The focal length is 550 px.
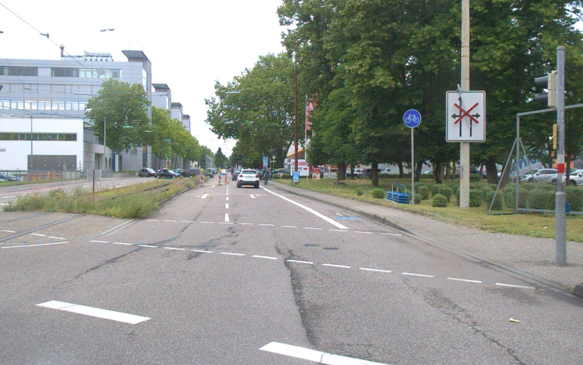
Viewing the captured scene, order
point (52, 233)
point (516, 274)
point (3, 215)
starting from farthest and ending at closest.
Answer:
point (3, 215) → point (52, 233) → point (516, 274)

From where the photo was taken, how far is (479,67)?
3567 centimetres

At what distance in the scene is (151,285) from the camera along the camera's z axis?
697 centimetres

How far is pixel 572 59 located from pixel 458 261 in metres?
27.0

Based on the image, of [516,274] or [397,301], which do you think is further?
[516,274]

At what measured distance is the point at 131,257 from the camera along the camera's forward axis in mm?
9130

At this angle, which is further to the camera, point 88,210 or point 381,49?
point 381,49

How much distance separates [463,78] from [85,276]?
112 ft

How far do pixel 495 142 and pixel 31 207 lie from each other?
27.3m

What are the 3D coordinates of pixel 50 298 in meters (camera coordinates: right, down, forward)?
(-2.70, 1.24, 6.19)

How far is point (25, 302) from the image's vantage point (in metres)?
6.04

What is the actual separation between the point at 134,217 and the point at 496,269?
37.3ft

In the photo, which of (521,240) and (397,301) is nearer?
(397,301)

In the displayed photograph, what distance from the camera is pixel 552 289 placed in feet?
23.9

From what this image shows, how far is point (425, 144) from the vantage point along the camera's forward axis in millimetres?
39338

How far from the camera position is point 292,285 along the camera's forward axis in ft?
23.1

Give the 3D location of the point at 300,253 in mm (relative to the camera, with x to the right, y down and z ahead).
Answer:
(158, 1189, 9747)

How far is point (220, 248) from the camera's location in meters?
10.2

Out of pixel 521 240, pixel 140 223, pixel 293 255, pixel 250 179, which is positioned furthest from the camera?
pixel 250 179

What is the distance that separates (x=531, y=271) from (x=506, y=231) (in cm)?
335

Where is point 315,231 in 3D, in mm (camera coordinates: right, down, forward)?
(556, 1090, 12927)

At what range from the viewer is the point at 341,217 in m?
16.7

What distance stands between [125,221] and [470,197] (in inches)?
530
